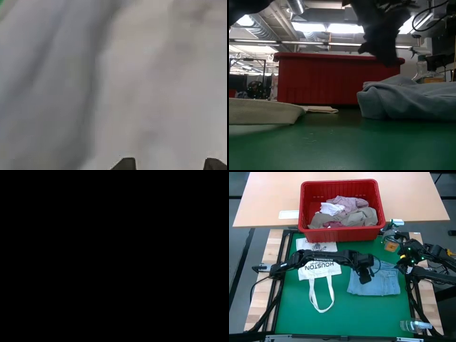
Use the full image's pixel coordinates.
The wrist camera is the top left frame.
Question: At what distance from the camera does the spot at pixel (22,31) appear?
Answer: 26 centimetres

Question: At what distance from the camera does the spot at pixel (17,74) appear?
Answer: 25 centimetres

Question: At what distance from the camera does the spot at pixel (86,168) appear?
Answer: 22 centimetres

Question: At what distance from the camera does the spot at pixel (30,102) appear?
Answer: 24 centimetres

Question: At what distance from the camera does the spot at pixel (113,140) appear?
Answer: 23 centimetres

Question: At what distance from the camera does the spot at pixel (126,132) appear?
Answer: 23 centimetres

